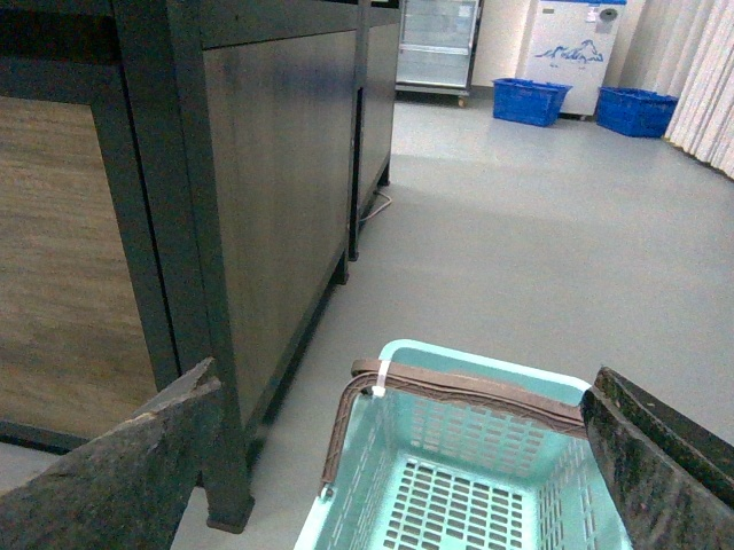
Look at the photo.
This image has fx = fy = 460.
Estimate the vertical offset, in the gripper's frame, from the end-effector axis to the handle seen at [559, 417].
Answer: The gripper should go 237 millimeters down.
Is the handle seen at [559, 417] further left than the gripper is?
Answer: No
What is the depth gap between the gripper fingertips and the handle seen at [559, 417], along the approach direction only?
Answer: Still 211 millimeters.
